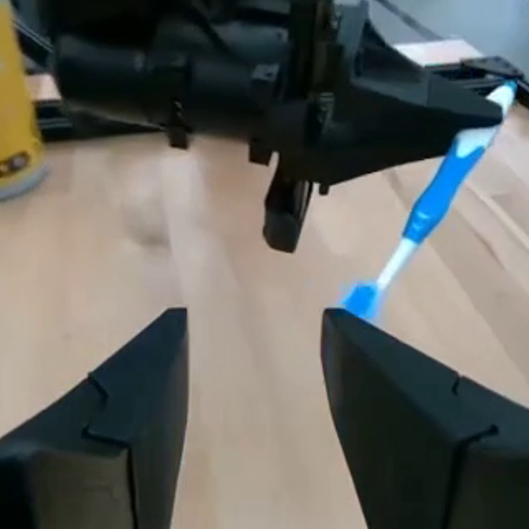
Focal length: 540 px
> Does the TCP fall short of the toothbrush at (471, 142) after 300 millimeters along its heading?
nope
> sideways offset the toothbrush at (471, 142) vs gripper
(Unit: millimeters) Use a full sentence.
The TCP must translate sideways to align with the toothbrush at (471, 142), by 101 millimeters to the right.
